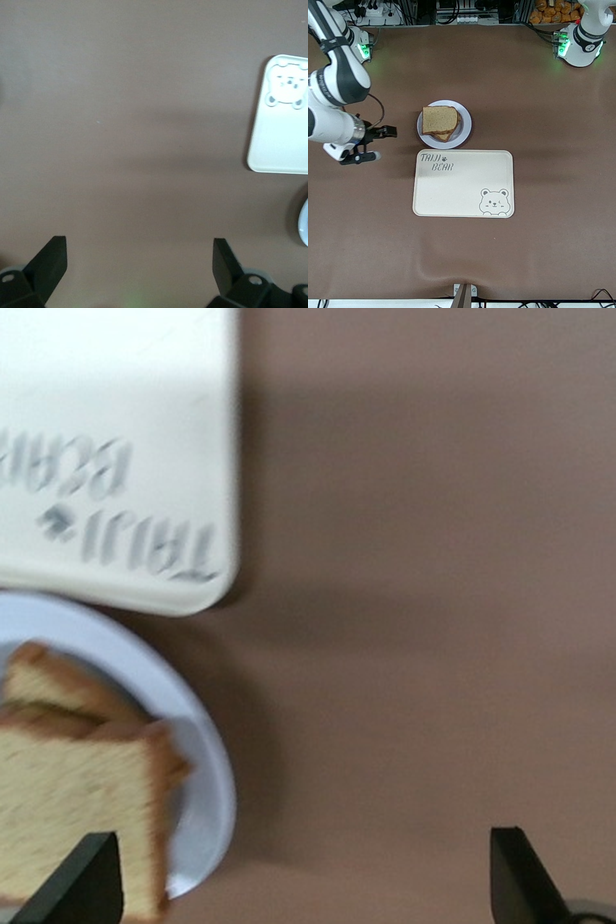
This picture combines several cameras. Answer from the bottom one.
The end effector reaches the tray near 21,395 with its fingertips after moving 0.156 metres to the left, 0.151 metres up and 0.176 metres forward.
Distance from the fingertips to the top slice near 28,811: 0.242 metres.
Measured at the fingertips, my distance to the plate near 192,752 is 0.196 metres.
